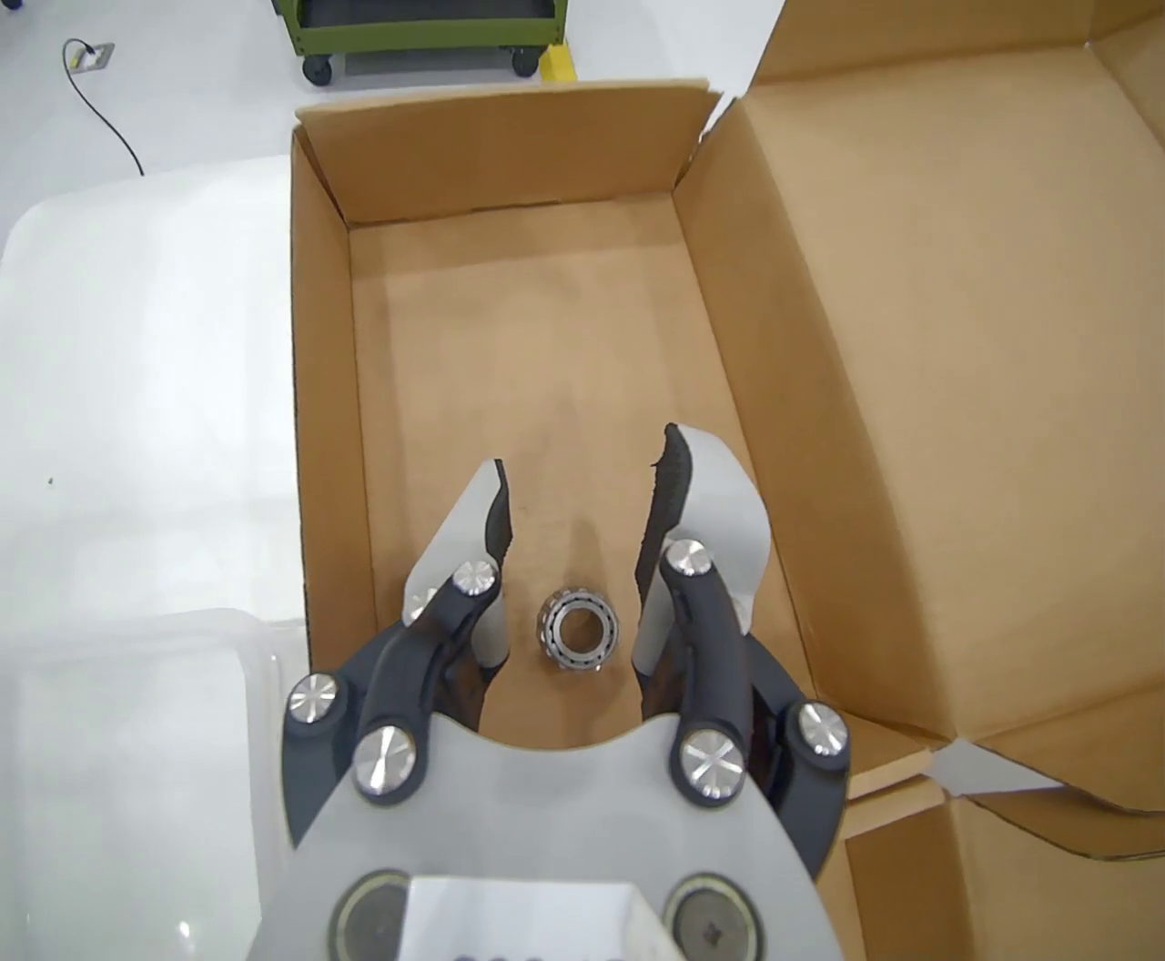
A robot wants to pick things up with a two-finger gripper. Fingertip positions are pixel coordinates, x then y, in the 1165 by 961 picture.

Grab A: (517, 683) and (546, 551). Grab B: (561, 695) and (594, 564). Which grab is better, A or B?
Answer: B

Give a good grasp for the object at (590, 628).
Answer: [[514, 651], [633, 603]]

